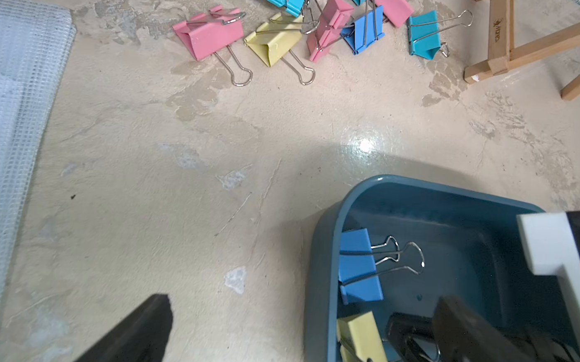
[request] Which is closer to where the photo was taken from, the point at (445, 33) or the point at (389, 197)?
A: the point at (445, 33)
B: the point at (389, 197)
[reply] B
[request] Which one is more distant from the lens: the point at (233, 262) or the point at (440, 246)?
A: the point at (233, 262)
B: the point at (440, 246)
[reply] B
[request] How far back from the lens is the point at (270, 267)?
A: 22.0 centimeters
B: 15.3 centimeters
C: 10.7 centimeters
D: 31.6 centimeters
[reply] A
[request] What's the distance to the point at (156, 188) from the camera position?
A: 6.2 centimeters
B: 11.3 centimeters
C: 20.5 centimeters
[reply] C
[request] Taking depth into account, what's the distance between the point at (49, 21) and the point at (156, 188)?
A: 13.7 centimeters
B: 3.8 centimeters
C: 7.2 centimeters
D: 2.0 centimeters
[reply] A
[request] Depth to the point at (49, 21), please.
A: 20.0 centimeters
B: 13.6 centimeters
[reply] A
